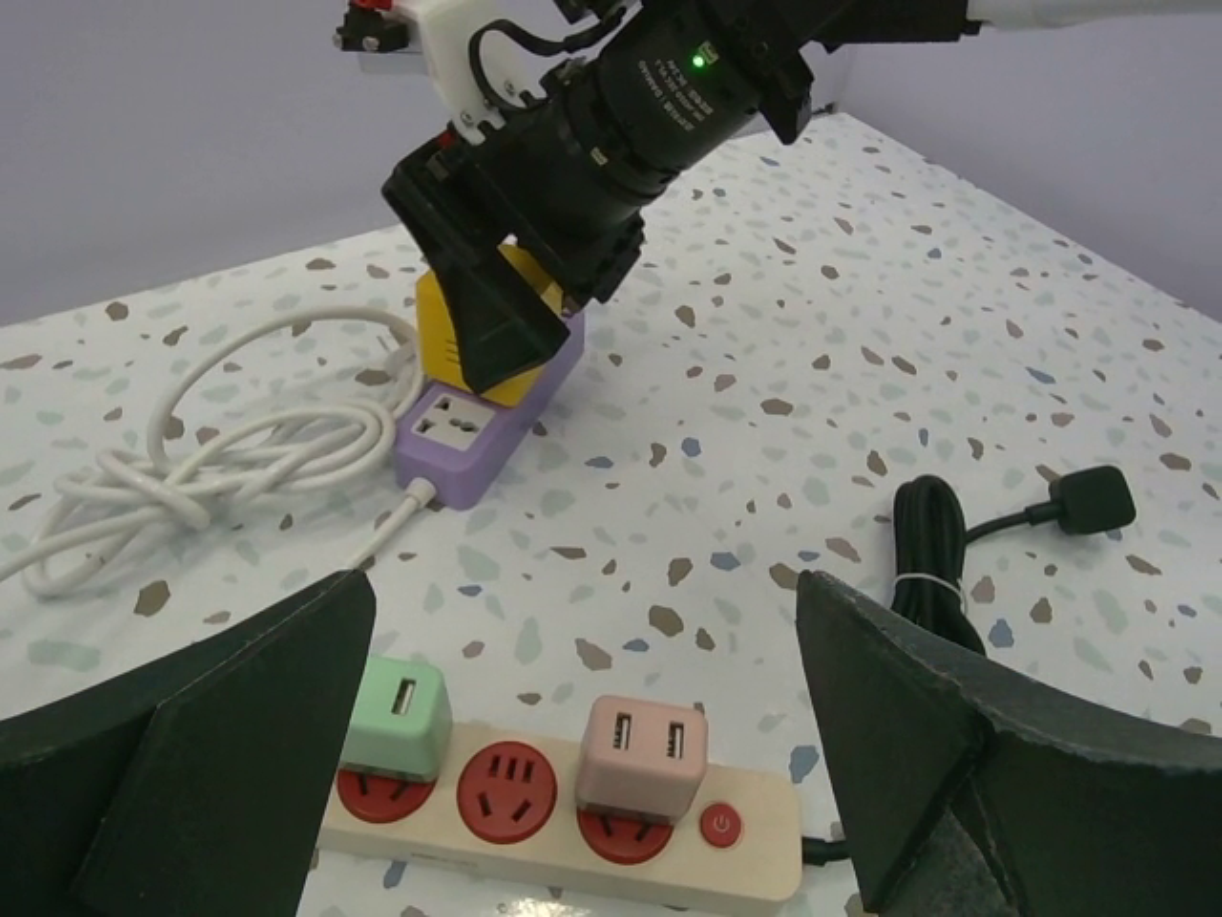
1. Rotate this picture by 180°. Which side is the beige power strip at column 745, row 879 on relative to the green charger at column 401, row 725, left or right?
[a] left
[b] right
a
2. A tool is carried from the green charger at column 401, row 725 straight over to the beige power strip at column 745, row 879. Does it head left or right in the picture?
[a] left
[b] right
b
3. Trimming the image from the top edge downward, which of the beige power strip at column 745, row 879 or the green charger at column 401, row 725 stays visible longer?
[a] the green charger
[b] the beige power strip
b
